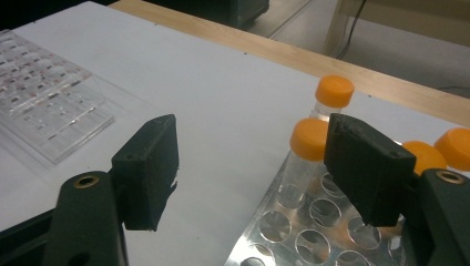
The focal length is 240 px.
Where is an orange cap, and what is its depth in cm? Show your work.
Position in the image: (335, 90)
Endpoints: (318, 84), (351, 98)
Apparent size = √((351 − 318)² + (98 − 84)²) = 36 px
True size ≈ 2.0 cm
Distance = focal length × true size ÷ apparent size = 240 × 2.0 ÷ 36 = 13.3 cm
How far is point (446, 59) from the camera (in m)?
1.650
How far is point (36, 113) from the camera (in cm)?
23.1
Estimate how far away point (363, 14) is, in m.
1.256
